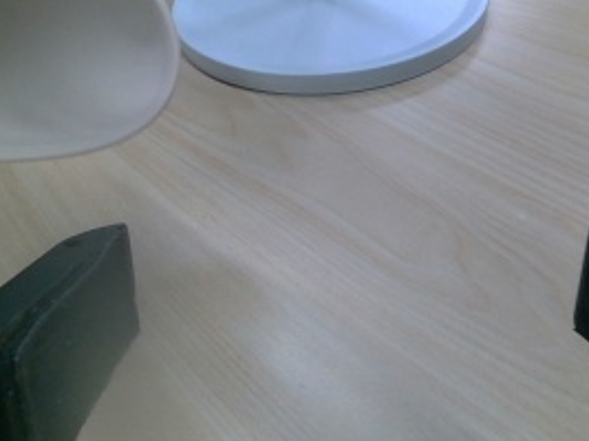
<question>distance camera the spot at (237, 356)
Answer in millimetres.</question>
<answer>The depth is 167 mm.</answer>
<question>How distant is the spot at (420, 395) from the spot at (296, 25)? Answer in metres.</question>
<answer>It comes to 0.227 m.</answer>
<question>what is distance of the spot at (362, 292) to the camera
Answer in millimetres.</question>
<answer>About 177 mm from the camera.</answer>
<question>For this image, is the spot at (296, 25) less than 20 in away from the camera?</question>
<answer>yes</answer>
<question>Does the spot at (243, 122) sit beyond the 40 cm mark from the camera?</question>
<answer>no</answer>
